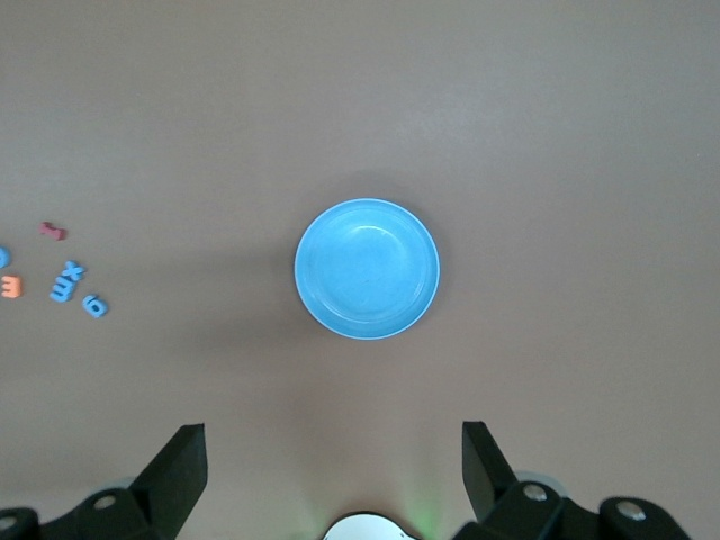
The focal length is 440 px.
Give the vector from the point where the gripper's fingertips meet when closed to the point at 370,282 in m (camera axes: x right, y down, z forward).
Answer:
(0.022, -0.044, 0.455)

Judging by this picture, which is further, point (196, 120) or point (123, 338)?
point (123, 338)

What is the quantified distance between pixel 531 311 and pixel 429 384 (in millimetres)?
184

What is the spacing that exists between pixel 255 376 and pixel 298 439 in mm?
123

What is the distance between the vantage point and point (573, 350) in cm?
63.3

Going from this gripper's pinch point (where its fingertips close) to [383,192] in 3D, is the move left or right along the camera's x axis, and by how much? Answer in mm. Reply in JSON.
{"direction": "right", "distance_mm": 39}

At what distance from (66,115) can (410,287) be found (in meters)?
0.53

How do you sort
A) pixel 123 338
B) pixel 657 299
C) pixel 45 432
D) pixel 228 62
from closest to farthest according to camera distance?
pixel 228 62
pixel 657 299
pixel 123 338
pixel 45 432

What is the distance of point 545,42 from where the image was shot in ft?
1.79

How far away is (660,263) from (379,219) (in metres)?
0.40

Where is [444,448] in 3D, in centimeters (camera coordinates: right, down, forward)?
(12.9, 27.6, 67.7)

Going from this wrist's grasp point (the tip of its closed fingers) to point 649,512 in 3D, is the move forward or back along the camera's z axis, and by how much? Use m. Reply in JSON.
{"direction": "back", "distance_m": 0.071}

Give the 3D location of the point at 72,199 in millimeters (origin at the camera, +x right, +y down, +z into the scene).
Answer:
(-412, -103, 613)

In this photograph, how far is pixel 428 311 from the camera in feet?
2.06

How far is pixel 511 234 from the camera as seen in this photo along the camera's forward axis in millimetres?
600

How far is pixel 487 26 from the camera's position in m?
0.54

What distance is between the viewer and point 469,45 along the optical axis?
55.0cm

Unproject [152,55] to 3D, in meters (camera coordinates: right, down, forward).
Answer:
(-0.276, -0.284, 0.567)

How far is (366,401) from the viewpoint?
2.179 ft

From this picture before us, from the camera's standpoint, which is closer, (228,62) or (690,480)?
(228,62)

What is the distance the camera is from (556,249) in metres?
0.60

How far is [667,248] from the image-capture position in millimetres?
595

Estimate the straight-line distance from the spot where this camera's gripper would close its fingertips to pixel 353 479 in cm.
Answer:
59.9

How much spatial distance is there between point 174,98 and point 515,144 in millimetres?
458

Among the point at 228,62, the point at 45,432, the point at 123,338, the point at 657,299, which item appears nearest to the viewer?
the point at 228,62

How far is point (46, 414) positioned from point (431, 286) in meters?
0.64
